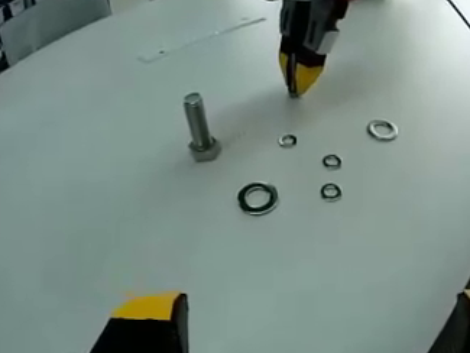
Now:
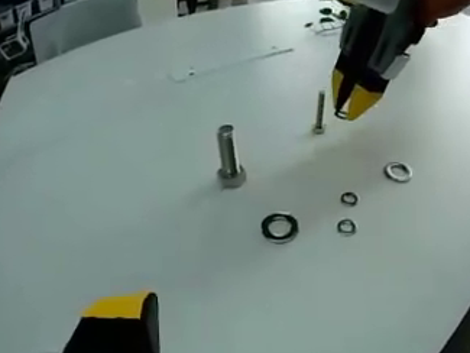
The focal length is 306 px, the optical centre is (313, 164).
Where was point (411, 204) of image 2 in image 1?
[398, 163]
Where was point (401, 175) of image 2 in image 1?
[386, 133]
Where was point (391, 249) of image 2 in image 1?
[380, 211]
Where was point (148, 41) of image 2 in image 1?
[117, 27]
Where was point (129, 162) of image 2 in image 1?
[101, 148]
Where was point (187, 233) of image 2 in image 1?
[161, 213]
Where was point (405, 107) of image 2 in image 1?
[382, 66]
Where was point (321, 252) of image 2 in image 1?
[305, 221]
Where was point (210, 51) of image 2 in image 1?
[180, 29]
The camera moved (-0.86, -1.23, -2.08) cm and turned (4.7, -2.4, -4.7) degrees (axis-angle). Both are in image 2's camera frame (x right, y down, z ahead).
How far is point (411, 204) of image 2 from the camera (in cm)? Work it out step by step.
Same point in image 1: (398, 163)
Lens distortion: small
Without the rotation = (398, 163) rotated by (-4.7, 2.4, 4.7) degrees = (411, 196)
Disparity in y = 196 - 204 = -8 px, too small to triangulate
Estimated depth ~ 31.9 cm
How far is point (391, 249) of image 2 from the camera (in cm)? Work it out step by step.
Same point in image 1: (380, 211)
Lens distortion: small
Without the rotation = (380, 211) rotated by (-4.7, 2.4, 4.7) degrees = (390, 244)
Disparity in y = 244 - 249 = -5 px, too small to triangulate
Estimated depth ~ 27.2 cm
